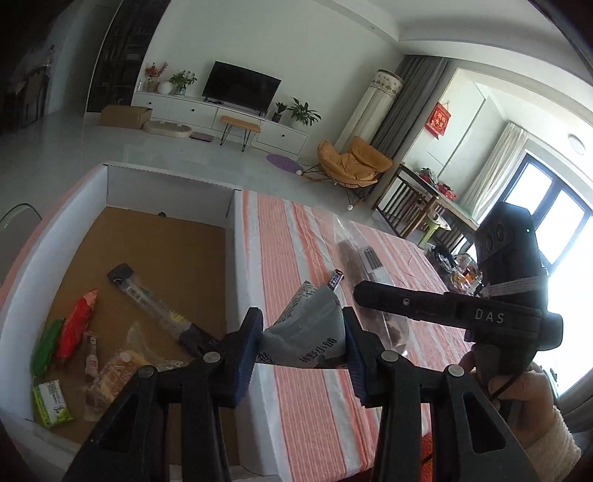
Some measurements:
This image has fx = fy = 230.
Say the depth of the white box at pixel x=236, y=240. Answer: around 1.1 ft
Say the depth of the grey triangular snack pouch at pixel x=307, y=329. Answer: around 0.3 ft
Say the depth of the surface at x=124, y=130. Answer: around 5.5 ft
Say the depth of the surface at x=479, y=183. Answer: around 8.3 ft
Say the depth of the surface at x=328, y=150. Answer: around 7.2 ft
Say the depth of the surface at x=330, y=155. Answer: around 7.3 ft
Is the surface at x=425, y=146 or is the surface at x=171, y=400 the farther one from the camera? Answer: the surface at x=425, y=146
